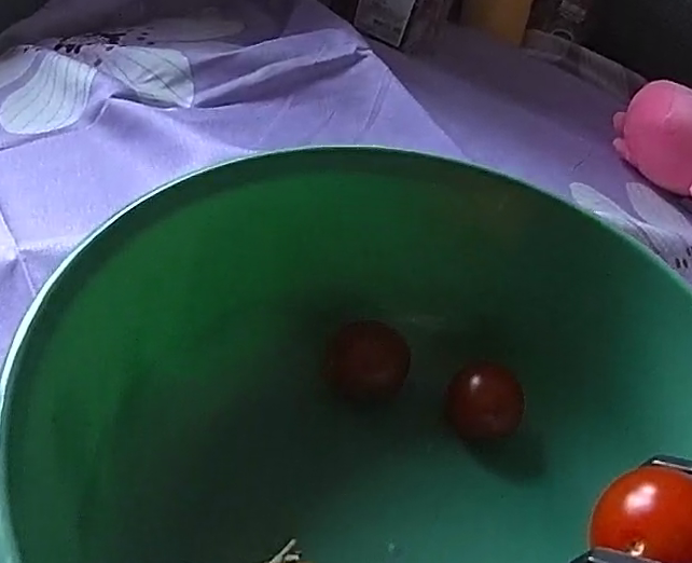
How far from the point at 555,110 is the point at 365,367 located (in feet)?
1.222

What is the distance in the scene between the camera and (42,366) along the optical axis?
0.135 m

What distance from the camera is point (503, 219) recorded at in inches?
8.68

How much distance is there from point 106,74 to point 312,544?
288 millimetres

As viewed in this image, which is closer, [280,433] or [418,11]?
[280,433]

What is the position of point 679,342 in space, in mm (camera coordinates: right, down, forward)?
(109, 15, 196)

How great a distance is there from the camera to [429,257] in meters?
0.229

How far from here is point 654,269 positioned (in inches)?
7.92

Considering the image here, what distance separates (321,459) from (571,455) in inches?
3.53

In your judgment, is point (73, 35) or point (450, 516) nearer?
point (450, 516)

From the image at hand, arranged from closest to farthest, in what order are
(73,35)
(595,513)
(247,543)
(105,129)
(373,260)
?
(595,513)
(247,543)
(373,260)
(105,129)
(73,35)

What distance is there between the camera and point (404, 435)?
0.224 metres

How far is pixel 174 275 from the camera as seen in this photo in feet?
0.616

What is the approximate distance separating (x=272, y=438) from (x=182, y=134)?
168 millimetres

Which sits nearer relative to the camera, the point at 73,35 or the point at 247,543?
the point at 247,543

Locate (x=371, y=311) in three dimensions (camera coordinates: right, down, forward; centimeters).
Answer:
(0.9, 1.0, 23.6)

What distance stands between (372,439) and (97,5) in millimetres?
401

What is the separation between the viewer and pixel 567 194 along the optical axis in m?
0.406

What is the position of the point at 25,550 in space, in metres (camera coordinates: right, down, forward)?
(-0.056, 0.045, 0.098)

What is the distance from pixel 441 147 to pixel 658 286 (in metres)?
0.194

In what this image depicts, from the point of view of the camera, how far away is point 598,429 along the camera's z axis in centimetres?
21.8

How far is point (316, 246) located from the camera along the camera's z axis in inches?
8.62

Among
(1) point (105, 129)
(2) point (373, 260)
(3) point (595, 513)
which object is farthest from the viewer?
(1) point (105, 129)
